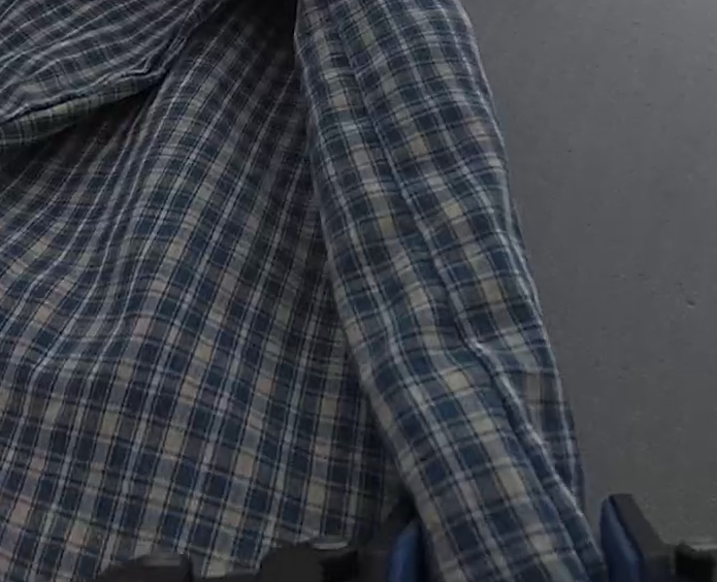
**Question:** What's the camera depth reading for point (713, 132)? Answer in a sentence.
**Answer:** The camera is 30.3 centimeters from point (713, 132).

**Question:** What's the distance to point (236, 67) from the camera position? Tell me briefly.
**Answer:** 26.4 centimeters.

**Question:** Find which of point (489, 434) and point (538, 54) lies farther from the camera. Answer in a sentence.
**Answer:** My answer is point (538, 54).

